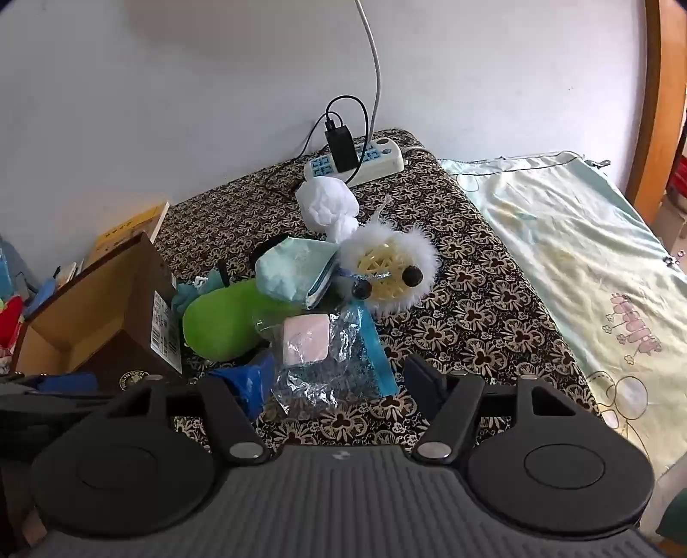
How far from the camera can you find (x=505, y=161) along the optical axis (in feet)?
2.234

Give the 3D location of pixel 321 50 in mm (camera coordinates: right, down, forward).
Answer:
(-41, -453, 518)

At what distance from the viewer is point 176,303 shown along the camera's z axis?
1.195ft

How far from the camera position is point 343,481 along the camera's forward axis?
0.159ft

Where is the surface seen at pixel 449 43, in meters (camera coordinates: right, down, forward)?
(0.233, -0.511, 0.526)

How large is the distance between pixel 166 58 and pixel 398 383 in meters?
0.692

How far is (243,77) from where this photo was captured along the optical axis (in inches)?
20.77

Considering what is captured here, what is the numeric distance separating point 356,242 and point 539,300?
20.9 centimetres

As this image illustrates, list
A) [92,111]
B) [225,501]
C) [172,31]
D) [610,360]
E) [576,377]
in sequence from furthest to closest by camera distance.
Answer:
[92,111]
[172,31]
[610,360]
[576,377]
[225,501]

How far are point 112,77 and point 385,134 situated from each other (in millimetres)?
618

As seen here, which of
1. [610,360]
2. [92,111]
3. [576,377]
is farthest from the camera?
[92,111]

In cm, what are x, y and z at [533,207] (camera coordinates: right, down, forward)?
(38.8, -14.5, 55.5)

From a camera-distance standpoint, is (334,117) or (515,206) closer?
(515,206)

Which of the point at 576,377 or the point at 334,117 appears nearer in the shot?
the point at 576,377

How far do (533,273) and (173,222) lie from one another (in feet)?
2.323

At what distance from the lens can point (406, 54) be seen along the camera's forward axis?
1.775ft

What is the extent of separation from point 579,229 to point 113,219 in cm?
106.9

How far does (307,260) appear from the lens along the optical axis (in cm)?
32.6

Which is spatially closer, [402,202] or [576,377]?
[576,377]

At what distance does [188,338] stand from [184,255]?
0.266 meters

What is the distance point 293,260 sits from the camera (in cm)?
32.6

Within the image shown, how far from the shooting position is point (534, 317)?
28.5 cm

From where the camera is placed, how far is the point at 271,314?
0.295 meters
